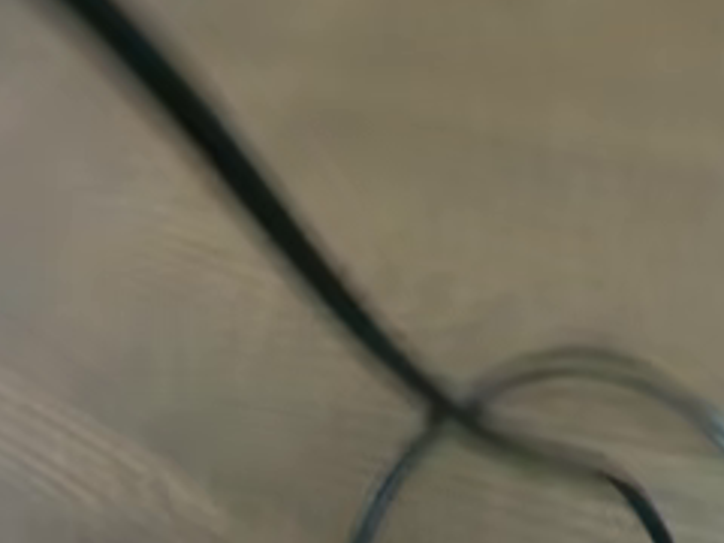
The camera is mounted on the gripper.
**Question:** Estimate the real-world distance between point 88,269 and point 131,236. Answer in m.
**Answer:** Roughly 0.028 m.

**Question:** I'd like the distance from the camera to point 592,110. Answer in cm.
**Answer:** Around 45.8 cm.

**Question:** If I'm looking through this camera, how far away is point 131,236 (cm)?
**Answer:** Close to 57.5 cm.

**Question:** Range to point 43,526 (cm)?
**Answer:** Around 47.3 cm.

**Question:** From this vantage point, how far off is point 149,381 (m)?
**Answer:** Close to 0.497 m.

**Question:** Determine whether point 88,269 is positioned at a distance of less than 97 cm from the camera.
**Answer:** Yes

